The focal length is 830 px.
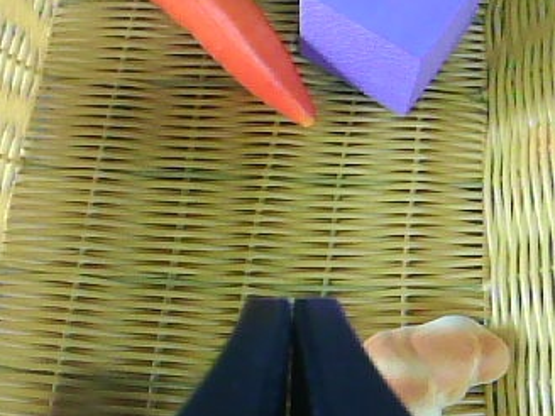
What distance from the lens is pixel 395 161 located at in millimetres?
385

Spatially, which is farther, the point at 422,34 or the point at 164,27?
the point at 164,27

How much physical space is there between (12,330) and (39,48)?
130mm

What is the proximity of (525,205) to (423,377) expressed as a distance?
8.9cm

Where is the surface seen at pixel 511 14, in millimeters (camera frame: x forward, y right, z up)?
(388, 111, 92)

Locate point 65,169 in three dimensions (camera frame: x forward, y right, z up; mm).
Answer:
(379, -96, 17)

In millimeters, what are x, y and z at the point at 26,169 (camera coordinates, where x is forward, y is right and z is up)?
(378, -113, 17)

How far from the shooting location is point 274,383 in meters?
0.09

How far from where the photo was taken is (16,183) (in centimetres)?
37.5

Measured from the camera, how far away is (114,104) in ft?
1.27

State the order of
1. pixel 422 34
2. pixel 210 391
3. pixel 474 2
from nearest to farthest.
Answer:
pixel 210 391
pixel 422 34
pixel 474 2

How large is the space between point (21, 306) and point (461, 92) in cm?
22.2

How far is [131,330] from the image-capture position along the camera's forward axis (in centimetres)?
35.8

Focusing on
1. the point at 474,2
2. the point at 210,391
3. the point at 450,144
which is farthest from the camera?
the point at 450,144

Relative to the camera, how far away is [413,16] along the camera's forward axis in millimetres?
336

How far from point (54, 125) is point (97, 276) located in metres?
0.07

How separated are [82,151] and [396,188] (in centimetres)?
14.5

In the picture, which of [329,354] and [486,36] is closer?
[329,354]

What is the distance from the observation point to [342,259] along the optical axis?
0.37 m

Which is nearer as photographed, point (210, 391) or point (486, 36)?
point (210, 391)

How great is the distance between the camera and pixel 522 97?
37.3cm

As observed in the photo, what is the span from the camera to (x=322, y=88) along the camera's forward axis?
393 millimetres

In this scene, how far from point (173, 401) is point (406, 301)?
0.11m
